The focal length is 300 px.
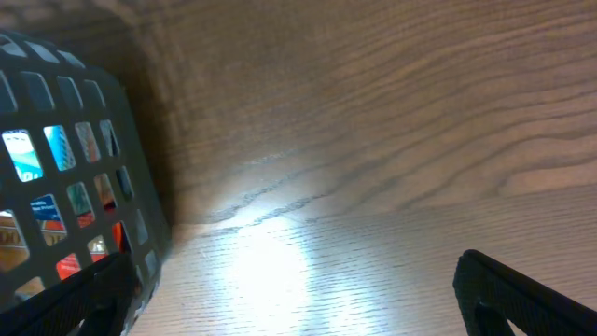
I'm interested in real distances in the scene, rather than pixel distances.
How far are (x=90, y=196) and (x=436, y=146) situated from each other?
0.25 meters

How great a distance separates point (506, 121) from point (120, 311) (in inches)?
10.40

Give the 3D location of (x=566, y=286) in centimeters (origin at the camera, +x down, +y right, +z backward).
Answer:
(10.0, 22.7, -25.1)

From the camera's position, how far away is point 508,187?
0.24 m

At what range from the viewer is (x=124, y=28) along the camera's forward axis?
0.824ft

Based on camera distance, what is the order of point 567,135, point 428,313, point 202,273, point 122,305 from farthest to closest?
point 202,273
point 428,313
point 567,135
point 122,305

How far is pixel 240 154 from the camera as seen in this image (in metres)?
0.26

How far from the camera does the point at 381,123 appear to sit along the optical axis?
0.790 feet

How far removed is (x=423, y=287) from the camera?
270mm

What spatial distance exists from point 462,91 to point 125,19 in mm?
276

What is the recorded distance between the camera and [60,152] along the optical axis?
0.600 ft

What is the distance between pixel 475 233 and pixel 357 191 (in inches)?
4.09

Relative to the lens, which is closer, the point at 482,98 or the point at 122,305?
the point at 122,305

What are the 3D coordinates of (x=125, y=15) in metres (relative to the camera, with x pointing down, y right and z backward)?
(-0.125, -0.141, -0.249)

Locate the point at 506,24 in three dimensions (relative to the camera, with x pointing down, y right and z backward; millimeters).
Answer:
(-101, 150, -212)

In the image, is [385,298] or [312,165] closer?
[312,165]

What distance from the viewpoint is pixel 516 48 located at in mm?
215

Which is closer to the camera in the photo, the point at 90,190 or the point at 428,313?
the point at 90,190

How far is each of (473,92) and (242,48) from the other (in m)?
0.18

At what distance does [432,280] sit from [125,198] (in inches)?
10.42

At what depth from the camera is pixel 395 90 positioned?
0.766 feet

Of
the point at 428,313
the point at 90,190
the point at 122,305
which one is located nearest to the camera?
the point at 122,305

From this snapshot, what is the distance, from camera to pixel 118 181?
0.735 ft
